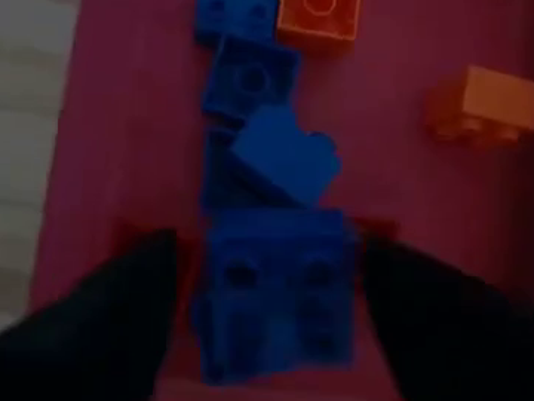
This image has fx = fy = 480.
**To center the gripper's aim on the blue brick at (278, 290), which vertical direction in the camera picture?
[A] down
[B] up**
A

